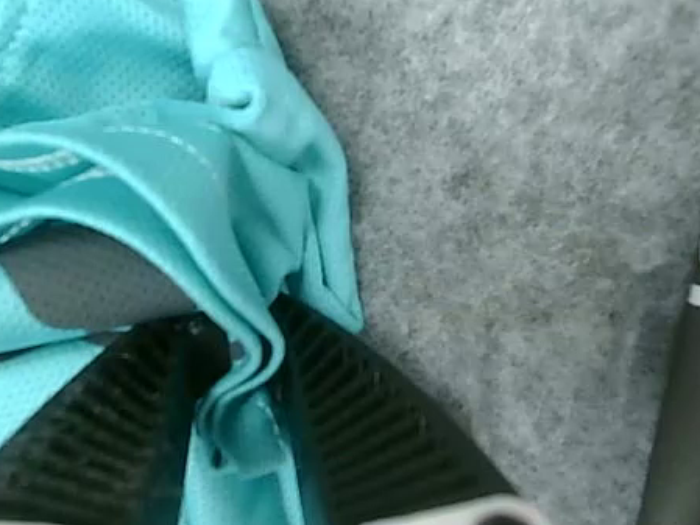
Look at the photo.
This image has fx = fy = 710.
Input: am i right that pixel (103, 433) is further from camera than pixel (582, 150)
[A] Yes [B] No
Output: [B]
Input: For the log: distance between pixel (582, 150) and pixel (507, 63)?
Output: 20 mm
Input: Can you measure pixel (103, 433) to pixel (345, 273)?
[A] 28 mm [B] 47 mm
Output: [B]
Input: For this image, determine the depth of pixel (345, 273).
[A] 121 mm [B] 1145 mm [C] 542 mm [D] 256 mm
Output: [A]
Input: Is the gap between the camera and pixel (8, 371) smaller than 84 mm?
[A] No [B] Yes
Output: [A]
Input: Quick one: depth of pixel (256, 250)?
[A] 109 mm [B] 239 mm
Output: [A]
